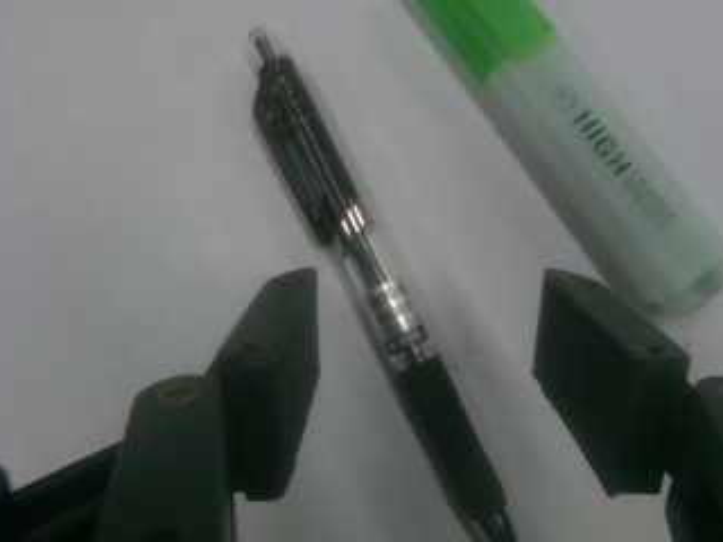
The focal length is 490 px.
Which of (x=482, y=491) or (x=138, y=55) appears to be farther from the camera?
(x=138, y=55)

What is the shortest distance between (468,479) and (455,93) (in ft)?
0.340

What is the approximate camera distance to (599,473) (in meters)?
0.074

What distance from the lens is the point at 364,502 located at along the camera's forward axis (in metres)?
0.122

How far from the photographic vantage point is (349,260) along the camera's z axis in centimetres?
12.4

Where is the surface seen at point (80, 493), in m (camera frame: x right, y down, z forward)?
(-0.034, 0.027, 0.061)

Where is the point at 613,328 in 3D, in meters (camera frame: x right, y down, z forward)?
(0.038, 0.009, 0.071)

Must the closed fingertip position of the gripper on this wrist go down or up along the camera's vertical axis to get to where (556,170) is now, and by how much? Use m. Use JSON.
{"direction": "up", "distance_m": 0.034}

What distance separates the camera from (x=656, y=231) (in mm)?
121

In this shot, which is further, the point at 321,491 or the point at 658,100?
the point at 658,100

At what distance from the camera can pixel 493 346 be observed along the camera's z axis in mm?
130

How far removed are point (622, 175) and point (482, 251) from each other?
0.041 metres

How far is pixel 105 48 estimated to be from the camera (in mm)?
137

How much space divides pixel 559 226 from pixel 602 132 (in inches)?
1.07

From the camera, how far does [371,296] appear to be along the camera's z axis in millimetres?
122

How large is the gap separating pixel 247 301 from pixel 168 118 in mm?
55

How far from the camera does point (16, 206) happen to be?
0.426 feet

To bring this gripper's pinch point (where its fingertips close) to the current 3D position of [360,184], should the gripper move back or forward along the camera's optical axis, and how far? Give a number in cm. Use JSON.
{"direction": "forward", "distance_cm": 2.3}

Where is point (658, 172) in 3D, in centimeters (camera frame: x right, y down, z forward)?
(7.7, -2.6, 12.3)

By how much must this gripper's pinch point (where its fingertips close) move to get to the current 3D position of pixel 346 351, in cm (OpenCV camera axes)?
(-1.8, 1.4, 1.6)

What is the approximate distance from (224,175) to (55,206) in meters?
0.044

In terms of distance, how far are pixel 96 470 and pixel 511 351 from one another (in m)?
0.099

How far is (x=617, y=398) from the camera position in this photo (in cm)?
6.9

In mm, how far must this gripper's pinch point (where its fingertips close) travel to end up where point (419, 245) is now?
25
